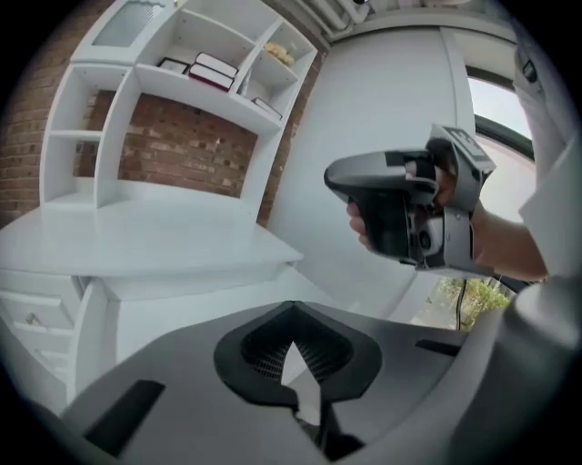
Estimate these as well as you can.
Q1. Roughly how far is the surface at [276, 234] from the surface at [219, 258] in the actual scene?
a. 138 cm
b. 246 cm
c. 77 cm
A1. c.

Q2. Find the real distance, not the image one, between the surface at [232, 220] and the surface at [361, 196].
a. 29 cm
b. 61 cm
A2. b.

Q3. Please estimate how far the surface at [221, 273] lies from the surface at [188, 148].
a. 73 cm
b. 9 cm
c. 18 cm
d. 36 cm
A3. a.

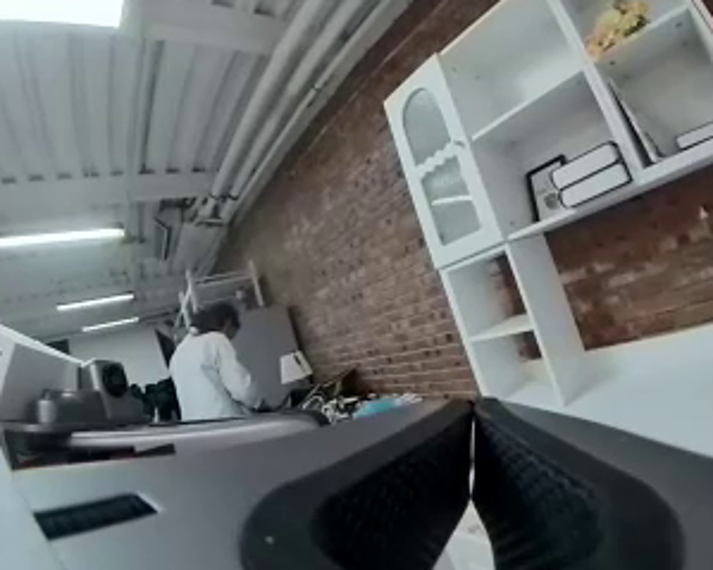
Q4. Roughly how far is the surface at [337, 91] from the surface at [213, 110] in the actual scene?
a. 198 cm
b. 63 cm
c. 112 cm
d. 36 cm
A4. c.

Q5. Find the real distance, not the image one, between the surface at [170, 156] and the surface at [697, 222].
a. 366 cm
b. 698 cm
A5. a.

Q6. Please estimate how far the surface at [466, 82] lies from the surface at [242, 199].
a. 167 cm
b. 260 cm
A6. b.

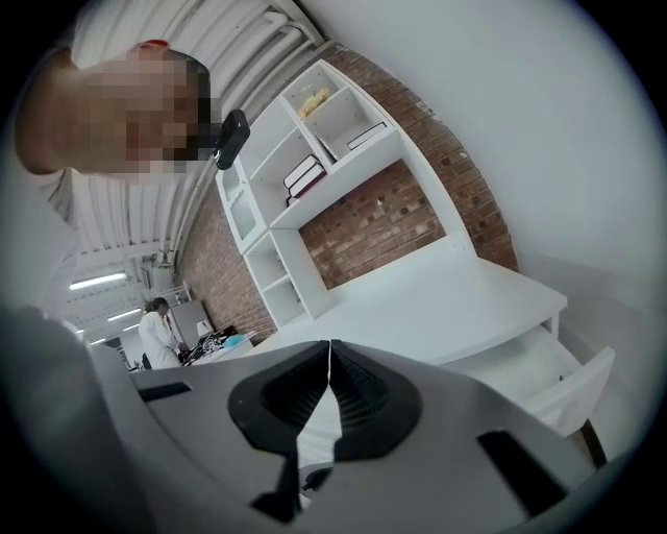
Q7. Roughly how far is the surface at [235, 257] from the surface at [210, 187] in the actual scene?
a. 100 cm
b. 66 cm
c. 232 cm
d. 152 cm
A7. a.

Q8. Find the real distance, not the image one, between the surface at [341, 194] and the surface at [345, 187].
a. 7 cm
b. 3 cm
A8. a.

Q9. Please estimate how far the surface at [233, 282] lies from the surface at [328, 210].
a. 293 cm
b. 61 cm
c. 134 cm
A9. c.

